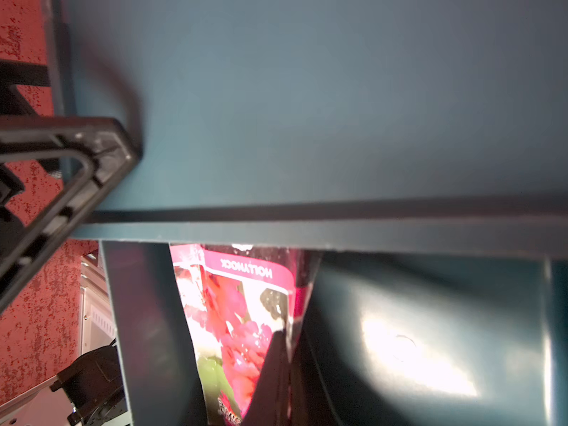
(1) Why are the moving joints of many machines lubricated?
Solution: Lubrication reduces friction and wear between the moving parts.
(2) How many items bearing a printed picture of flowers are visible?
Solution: One
(3) quick q: the point at (174, 146) farther from cam than the seed bag at (234, 313)?
Solution: no
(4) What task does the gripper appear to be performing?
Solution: Picking up or placing a seed packet
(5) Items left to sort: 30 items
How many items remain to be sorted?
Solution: 30 items
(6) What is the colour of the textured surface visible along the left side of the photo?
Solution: Red
(7) which one is more distant the point at (223, 69) or the point at (264, 331)
Solution: the point at (264, 331)
